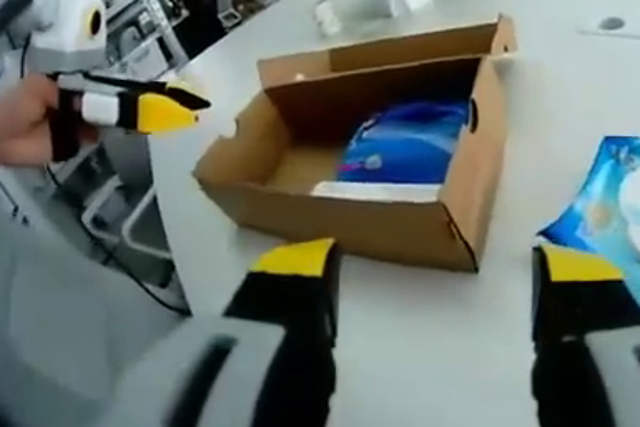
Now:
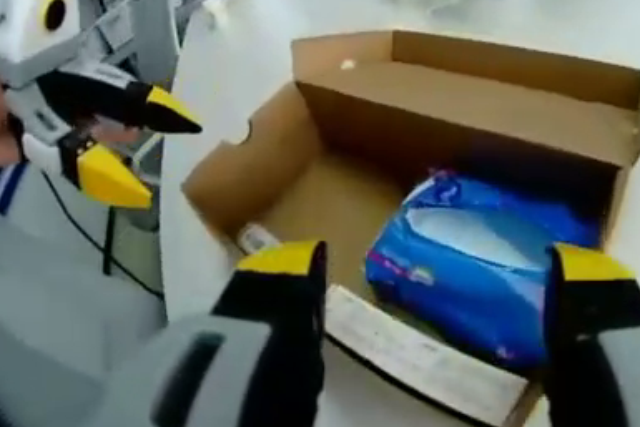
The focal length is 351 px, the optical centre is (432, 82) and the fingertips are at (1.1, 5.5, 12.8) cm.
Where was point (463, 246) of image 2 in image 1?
[395, 133]
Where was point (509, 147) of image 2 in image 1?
[413, 76]
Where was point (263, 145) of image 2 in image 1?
[250, 138]
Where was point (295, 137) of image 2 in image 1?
[271, 132]
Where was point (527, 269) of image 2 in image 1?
[439, 131]
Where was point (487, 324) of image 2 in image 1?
[424, 175]
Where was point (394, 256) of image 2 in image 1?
[353, 159]
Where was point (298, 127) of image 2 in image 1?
[272, 124]
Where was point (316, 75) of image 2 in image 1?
[278, 82]
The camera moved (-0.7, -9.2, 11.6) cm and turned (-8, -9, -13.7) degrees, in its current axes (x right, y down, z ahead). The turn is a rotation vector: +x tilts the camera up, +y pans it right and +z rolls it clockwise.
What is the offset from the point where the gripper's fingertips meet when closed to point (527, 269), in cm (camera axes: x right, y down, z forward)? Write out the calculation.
Match in image 1: (439, 131)
Lens distortion: too large to triangulate
Estimated depth ~ 16.1 cm
Right of the camera ~ 5.0 cm
Down from the camera ~ 9.9 cm
Offset = (right, down, depth) - fingertips = (5.0, 9.9, 16.1) - (1.1, 5.5, 12.8) = (3.9, 4.4, 3.3) cm
Between the fingers? no
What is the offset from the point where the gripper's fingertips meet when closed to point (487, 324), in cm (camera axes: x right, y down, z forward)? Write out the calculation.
Match in image 1: (424, 175)
Lens distortion: too large to triangulate
Estimated depth ~ 15.2 cm
Right of the camera ~ 2.9 cm
Down from the camera ~ 12.8 cm
Offset = (right, down, depth) - fingertips = (2.9, 12.8, 15.2) - (1.1, 5.5, 12.8) = (1.8, 7.3, 2.4) cm
Between the fingers? no
